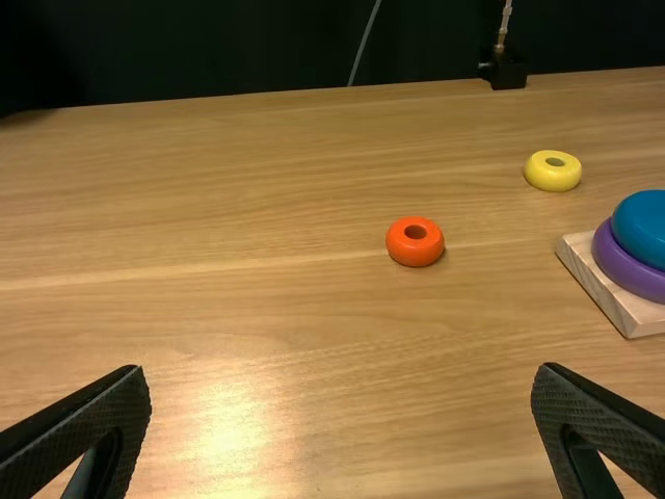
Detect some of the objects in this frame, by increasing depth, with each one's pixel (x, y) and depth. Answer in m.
- wooden square base: [634, 316]; 0.239 m
- blue ring: [638, 222]; 0.239 m
- purple ring: [637, 278]; 0.241 m
- orange ring: [417, 241]; 0.294 m
- yellow ring: [547, 169]; 0.361 m
- black metal clamp: [501, 66]; 0.534 m

